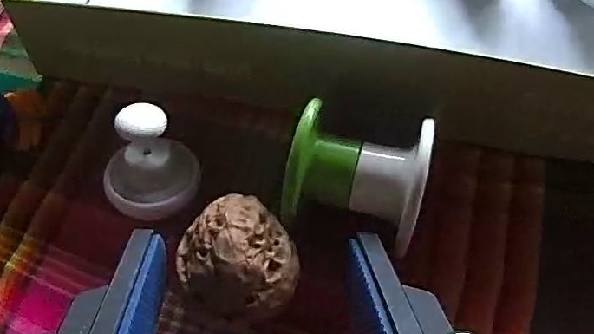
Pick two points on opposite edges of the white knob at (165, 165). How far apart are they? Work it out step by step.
Actual size ≈ 2.4 cm
Opposite edges: (112, 155), (200, 173)
Apparent size = √((200 - 112)² + (173 - 155)²) = 90 px
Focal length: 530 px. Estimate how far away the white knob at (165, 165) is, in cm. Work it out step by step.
Depth = focal length × actual size / apparent size = 530 × 2.4 / 90 = 14.1 cm
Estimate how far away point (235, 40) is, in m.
0.137
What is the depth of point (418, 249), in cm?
12.9
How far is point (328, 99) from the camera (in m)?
0.142
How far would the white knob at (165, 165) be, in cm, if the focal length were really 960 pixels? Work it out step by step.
Depth = focal length × actual size / apparent size = 960 × 2.4 / 90 = 25.6 cm
